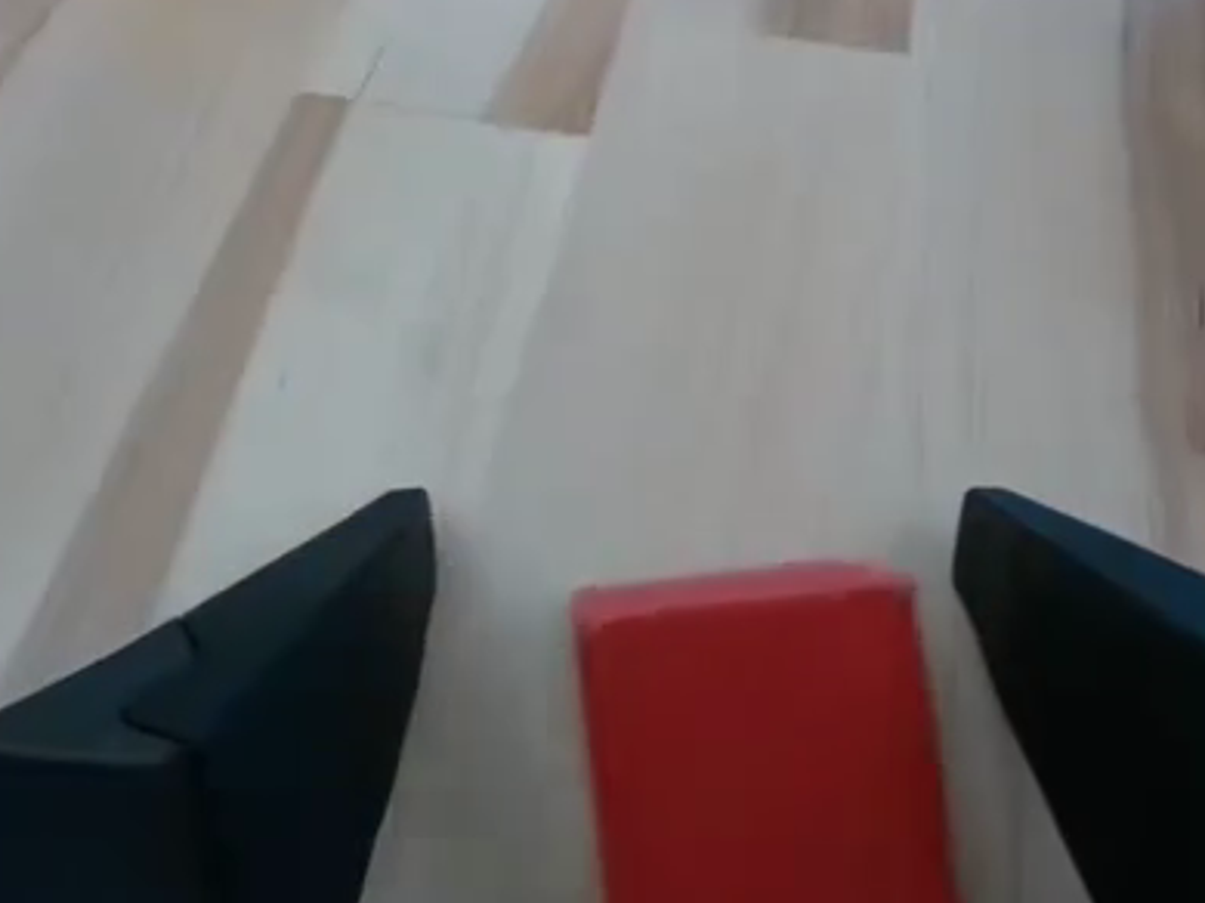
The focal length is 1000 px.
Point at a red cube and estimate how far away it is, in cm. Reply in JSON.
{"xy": [764, 728], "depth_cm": 8.5}
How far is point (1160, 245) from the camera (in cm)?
11.3
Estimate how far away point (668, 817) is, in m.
0.082
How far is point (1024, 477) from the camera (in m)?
0.101
